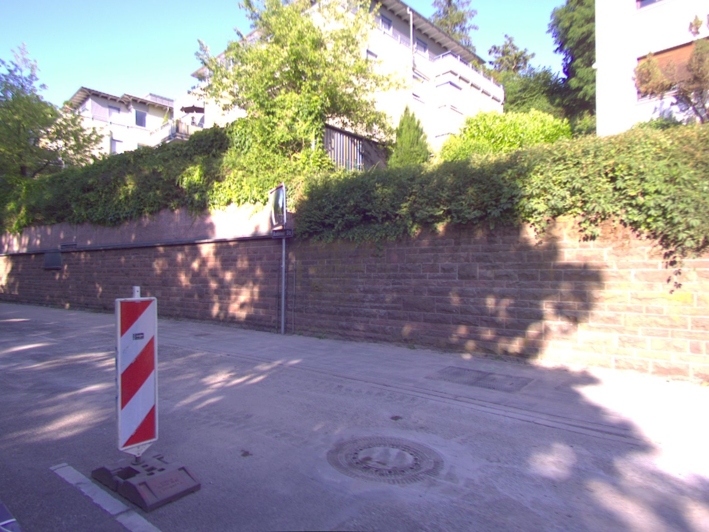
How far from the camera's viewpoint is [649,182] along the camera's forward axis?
20.8 feet

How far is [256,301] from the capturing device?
36.2 ft

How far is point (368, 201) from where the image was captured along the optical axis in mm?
9149

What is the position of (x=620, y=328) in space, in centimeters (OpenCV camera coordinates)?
(372, 85, 653)

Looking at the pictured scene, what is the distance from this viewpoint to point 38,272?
18527 millimetres

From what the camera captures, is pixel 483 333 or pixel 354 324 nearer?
pixel 483 333

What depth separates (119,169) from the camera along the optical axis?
16.3 meters

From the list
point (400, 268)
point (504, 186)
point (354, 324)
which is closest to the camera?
point (504, 186)

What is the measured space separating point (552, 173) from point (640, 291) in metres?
2.05

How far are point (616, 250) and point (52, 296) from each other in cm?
1990

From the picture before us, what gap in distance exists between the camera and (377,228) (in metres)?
8.92

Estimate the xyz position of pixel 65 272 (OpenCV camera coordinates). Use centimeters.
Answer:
(-1189, 28, 1732)

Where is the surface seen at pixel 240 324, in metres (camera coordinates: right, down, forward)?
(-2.98, 1.48, 11.37)

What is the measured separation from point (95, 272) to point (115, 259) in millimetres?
1557

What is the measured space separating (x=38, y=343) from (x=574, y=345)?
10.2 metres

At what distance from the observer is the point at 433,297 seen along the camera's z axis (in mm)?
8207

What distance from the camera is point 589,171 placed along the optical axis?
7.05m

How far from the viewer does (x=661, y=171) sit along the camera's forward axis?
20.4 feet

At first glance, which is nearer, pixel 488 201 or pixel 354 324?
pixel 488 201

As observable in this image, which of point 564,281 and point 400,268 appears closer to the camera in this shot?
point 564,281

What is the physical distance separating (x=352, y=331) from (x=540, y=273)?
12.6 feet

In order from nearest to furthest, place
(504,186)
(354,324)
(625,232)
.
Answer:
1. (625,232)
2. (504,186)
3. (354,324)

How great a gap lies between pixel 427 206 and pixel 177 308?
8.56 m
